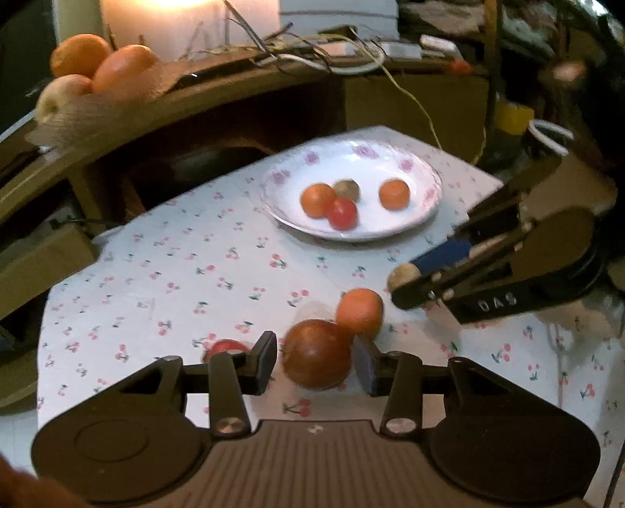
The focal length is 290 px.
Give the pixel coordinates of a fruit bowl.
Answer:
(90, 77)

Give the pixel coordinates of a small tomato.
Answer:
[225, 347]

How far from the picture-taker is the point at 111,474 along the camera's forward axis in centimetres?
3.4

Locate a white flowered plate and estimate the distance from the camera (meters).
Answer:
(425, 210), 0.240 meters

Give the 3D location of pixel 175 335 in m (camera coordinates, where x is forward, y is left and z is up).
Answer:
(0.205, 0.108, -0.051)

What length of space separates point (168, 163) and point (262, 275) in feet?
0.921

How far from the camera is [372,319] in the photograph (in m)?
0.176

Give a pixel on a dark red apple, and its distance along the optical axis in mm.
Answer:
(316,360), 143 mm

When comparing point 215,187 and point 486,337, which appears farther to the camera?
point 215,187

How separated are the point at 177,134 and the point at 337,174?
0.266 metres

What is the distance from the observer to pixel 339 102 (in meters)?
0.415

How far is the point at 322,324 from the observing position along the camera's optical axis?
154 mm

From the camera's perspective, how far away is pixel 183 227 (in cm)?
30.4

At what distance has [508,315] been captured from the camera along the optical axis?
110 millimetres

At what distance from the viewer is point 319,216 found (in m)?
0.266

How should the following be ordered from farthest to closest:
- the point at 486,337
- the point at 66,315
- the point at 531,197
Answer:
the point at 66,315
the point at 486,337
the point at 531,197

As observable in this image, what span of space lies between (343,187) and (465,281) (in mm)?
171

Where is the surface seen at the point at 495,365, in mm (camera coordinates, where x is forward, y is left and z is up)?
(163, -124, -65)

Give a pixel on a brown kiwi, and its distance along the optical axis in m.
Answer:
[401,274], 0.200 m

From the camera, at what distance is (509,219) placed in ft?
0.507

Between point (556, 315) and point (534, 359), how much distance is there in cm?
5.3

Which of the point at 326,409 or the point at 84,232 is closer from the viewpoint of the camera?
the point at 326,409
